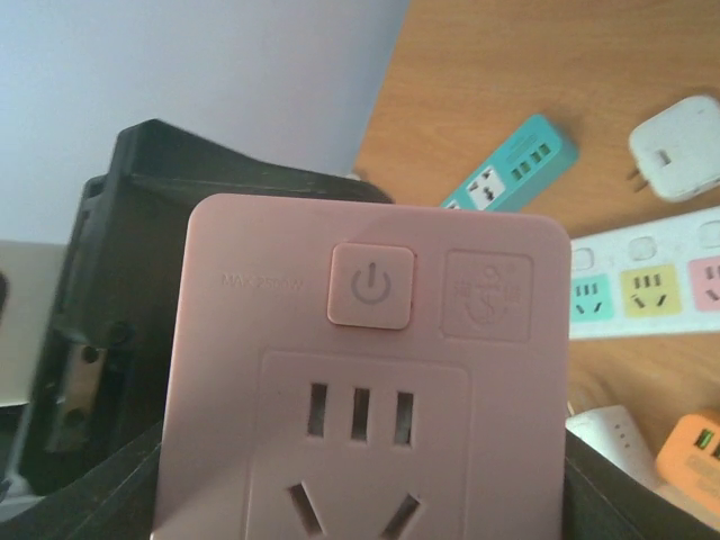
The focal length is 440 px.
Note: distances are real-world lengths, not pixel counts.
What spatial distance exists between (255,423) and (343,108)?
653 millimetres

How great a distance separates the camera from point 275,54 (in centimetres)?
57.9

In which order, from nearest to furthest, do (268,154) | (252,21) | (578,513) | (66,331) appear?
1. (578,513)
2. (66,331)
3. (252,21)
4. (268,154)

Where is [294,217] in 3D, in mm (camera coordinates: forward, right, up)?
(67, -9, 7)

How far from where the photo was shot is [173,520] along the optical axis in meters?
0.06

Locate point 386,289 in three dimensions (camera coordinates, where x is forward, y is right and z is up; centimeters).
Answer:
(6.3, 0.4, -0.3)

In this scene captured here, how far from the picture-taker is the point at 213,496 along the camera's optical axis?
6.2cm

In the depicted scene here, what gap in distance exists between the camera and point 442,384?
61 millimetres

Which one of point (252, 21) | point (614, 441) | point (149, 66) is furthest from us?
point (252, 21)

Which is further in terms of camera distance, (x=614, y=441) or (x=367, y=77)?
(x=367, y=77)

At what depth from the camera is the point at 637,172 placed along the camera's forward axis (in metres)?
0.34

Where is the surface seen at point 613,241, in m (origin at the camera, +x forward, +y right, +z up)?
(0.325, 0.190, 0.019)

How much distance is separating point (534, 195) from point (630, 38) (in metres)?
0.14

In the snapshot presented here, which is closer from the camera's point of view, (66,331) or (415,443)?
(415,443)

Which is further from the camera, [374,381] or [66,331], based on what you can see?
[66,331]

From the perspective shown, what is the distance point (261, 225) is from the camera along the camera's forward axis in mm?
67

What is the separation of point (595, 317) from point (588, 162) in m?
0.14

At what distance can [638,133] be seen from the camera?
33.0cm

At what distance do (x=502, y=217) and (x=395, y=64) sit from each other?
1.959ft

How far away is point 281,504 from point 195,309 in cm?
3.1

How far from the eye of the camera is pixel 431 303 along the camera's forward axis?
0.06 metres

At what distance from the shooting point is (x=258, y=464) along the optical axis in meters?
0.06

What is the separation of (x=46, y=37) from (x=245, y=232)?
1.771ft
